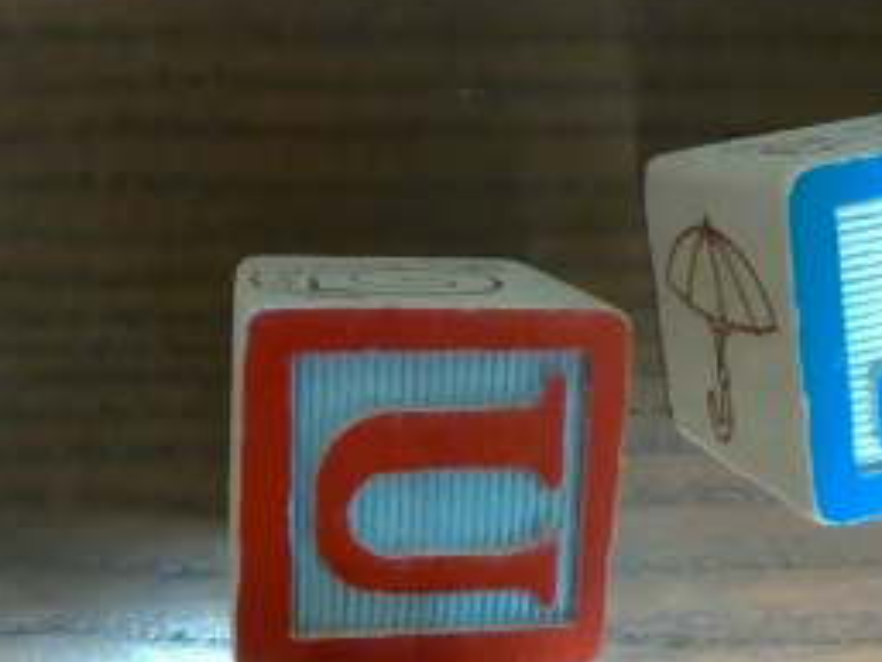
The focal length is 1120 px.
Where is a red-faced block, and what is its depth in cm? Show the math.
Location: (430, 368)
Edge pixels: (236, 466), (617, 475)
Size in the image = √((617 - 236)² + (475 - 466)²) = 381 px
Physical size ≈ 2.9 cm
Distance from the camera = focal length · physical size / size in the image = 1120 · 2.9 / 381 = 8.5 cm
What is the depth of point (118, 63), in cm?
10.4
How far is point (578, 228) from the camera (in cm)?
11.4
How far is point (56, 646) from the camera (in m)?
0.114
